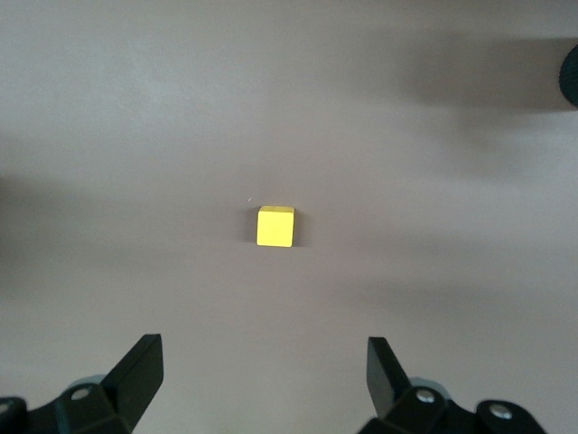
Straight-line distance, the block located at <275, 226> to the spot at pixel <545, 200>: four hundred millimetres.
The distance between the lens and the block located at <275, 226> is four hundred eighty-eight millimetres.
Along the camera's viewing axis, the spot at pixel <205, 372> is five hundred ninety-one millimetres out.
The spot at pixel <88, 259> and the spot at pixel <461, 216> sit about five hundred eighty-nine millimetres from each other.
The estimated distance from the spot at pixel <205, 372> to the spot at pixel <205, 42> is five hundred twenty millimetres.
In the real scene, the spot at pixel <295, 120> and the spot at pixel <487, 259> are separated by three hundred fifty-nine millimetres, point to point.
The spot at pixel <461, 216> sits five hundred twenty-two millimetres from the camera.
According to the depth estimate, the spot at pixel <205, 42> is four hundred ninety millimetres from the camera.
